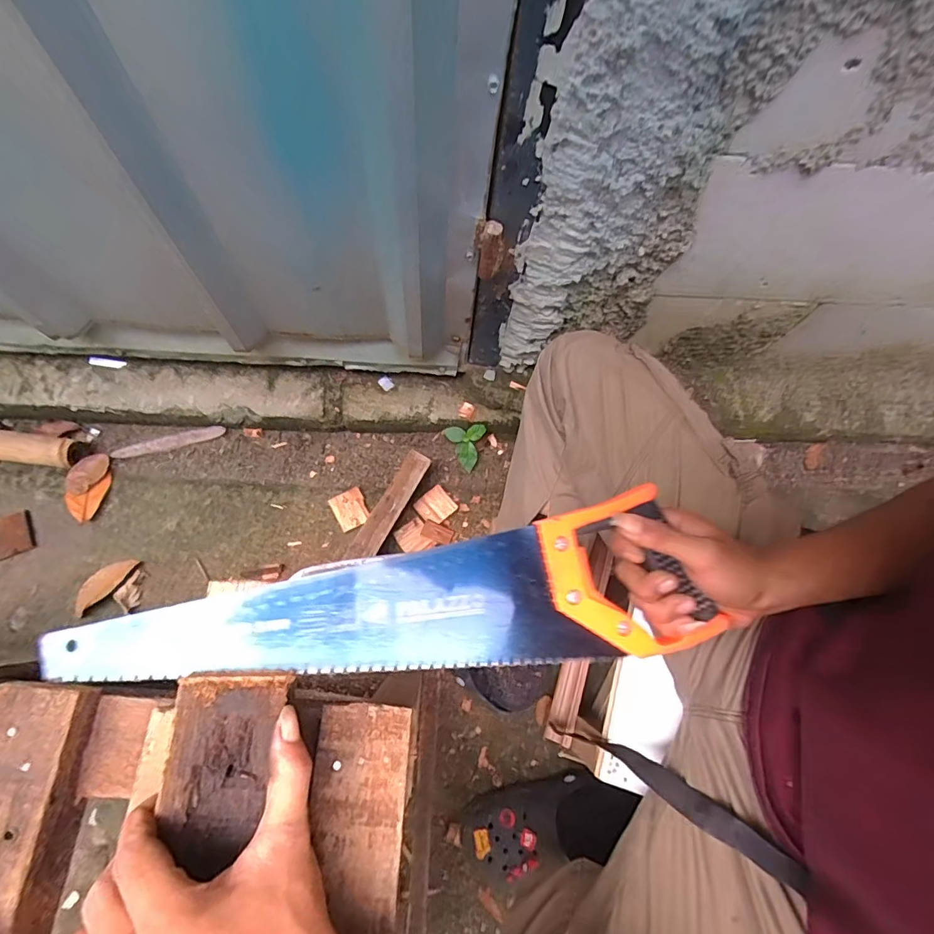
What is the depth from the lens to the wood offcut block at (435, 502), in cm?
78.5
